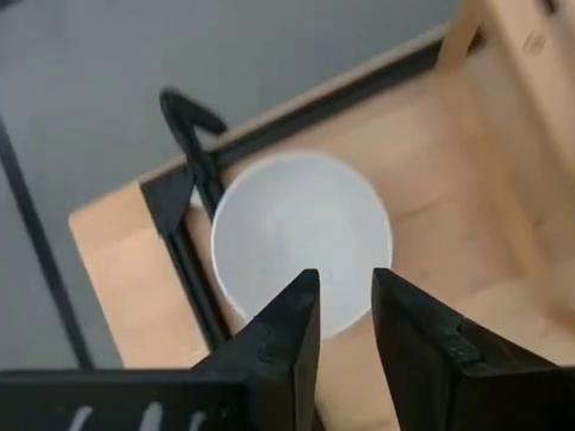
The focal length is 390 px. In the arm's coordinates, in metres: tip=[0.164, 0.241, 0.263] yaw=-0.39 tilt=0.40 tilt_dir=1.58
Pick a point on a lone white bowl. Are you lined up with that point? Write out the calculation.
Lone white bowl: pixel (302, 240)
Spot straight below the gripper: (373, 247)
Error right in the picture ≈ -0.067 m
Error up in the picture ≈ 0.006 m
Picture right, in the arm's axes = (cos(yaw), sin(yaw)) = (cos(-0.39), sin(-0.39)) = (0.925, -0.380)
Picture up, in the arm's axes = (-sin(yaw), cos(yaw)) = (0.380, 0.925)
Move = error right × picture right + error up × picture up = -0.067 × (0.925, -0.380) + 0.006 × (0.380, 0.925) = (-0.060, 0.031) m
Goal = tip + move = (0.164, 0.241) + (-0.060, 0.031) = (0.104, 0.272) m
Distance to move = √((-0.060)² + 0.031²) = 0.068 m
Lined up (within 0.02 m)? 0.068 ≥ 0.02, so no
